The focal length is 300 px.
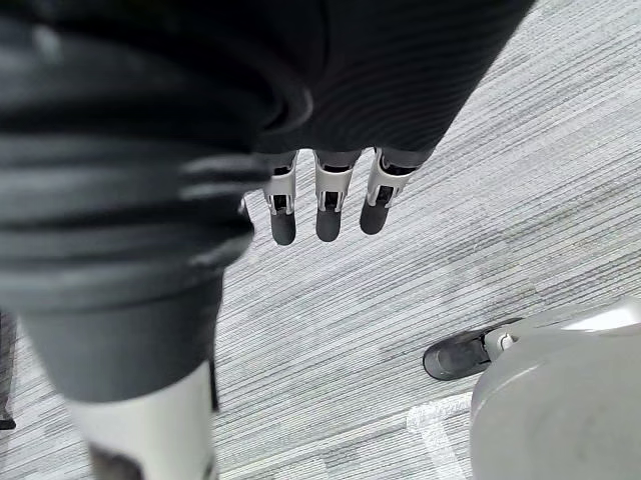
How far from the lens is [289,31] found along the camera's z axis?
0.044 metres

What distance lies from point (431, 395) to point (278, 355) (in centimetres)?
30.0

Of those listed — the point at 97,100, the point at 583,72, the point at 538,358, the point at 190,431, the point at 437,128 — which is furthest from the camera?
the point at 583,72

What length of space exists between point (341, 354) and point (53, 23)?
0.604 meters

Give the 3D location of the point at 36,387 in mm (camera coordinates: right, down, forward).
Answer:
(-806, 400, 878)

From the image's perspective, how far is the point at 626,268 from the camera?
453 millimetres

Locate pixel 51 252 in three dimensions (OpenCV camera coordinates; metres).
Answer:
(-0.037, 0.000, 0.043)

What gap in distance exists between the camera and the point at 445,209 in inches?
21.90

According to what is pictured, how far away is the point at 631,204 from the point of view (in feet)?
1.516

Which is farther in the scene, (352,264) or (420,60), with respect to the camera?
(352,264)

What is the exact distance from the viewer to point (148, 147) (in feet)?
0.141

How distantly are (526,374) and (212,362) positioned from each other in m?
0.216

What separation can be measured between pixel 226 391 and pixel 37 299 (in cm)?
71.3

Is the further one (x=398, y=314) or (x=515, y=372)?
(x=398, y=314)

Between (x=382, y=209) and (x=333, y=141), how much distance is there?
93 millimetres

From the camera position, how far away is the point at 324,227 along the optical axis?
187 mm

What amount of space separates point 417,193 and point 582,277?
293 mm

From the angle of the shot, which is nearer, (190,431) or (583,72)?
(190,431)

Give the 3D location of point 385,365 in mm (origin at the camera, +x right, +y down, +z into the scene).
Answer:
(137, 209, 555)

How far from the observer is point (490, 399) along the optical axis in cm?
20.6

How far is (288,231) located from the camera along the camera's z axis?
0.599ft

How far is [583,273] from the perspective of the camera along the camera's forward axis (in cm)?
47.2

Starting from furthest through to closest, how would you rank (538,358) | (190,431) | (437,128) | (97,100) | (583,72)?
(583,72) → (538,358) → (437,128) → (190,431) → (97,100)
